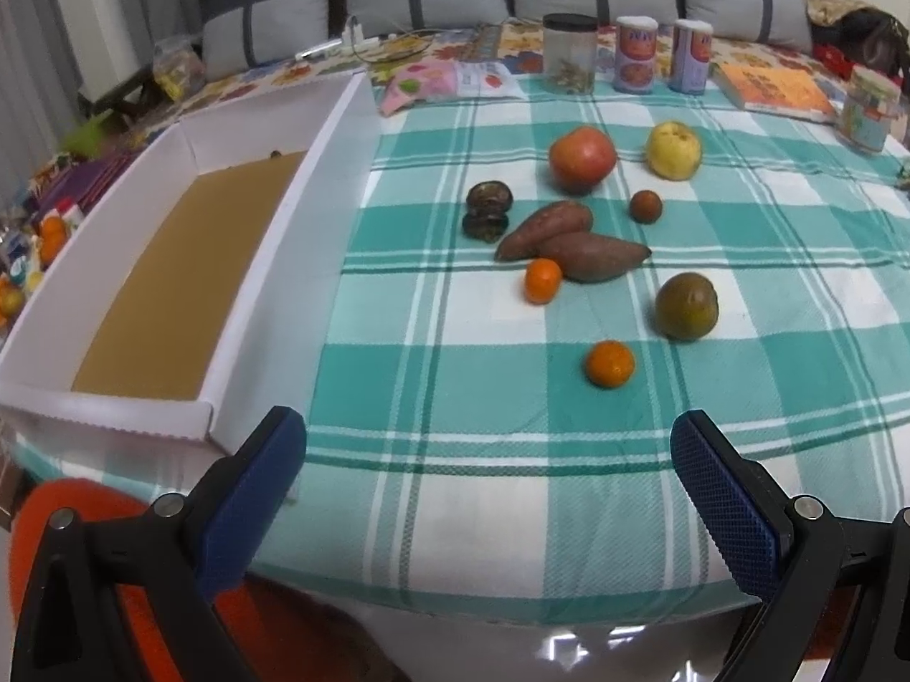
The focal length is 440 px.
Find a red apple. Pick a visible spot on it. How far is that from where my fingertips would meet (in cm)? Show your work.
Where the fingertips would meet: at (484, 400), depth ~ 13.1 cm
Red apple: at (581, 158), depth ~ 39.7 cm
Ahead = object depth - fingertip depth = 39.7 - 13.1 = 26.6 cm
Right of the fingertips ~ 9.0 cm
Down from the fingertips ~ -15.3 cm
Straight-line distance = sqrt(ahead**2 + right**2 + down**2) = sqrt(26.6**2 + 9.0**2 + (-15.3)**2) = 32.0 cm
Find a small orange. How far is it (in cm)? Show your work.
Position in the image: (608, 365)
Edges: (597, 384), (622, 343)
Apparent size = sqrt((622 - 597)**2 + (384 - 343)**2) = 48 px
Actual size ~ 3.1 cm
Depth = focal length * actual size / apparent size = 440 * 3.1 / 48 = 28.4 cm
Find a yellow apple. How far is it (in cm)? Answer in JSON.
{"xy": [672, 145], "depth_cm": 41.9}
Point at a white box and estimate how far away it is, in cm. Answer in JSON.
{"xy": [218, 135], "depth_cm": 52.8}
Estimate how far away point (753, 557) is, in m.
0.062
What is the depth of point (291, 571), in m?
0.210
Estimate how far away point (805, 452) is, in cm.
22.4
